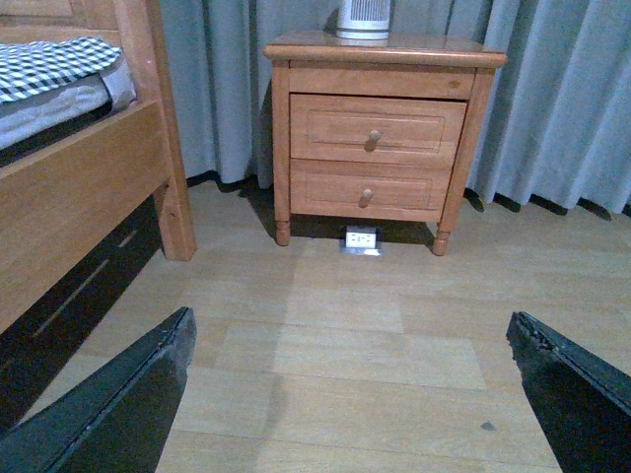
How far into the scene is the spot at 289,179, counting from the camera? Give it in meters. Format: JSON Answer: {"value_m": 0.940}
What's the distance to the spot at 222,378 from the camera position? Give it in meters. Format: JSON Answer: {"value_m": 0.702}
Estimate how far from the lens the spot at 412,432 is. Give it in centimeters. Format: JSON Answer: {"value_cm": 62.1}
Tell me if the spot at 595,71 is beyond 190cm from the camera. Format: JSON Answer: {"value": false}
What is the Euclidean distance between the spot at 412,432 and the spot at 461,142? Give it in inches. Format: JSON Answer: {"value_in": 23.5}
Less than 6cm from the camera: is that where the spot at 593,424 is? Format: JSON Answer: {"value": false}
